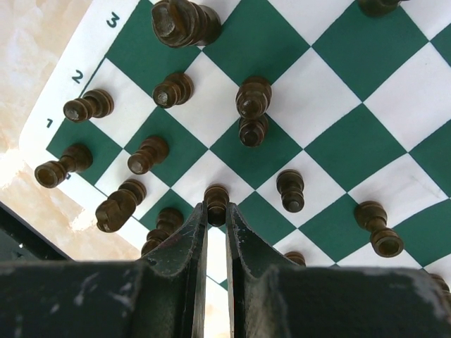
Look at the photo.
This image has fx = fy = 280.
By how much, and which way, is the small dark pawn @ (290, 182) off to the side of the gripper (m)? Return JSON. Count left as positive. Answer: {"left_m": -0.039}
How deep is the small dark pawn @ (290, 182) relative to the fingertips, in the gripper's pointing direction (m)? Return JSON. Answer: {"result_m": 0.010}
The green-white checked board @ (359, 113): still ahead of the fingertips after they advance 0.01 m in the direction they face? Return JSON. Answer: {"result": true}
Does the green-white checked board @ (359, 113) sit on the left-hand side of the gripper in this picture? Return JSON. Answer: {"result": false}
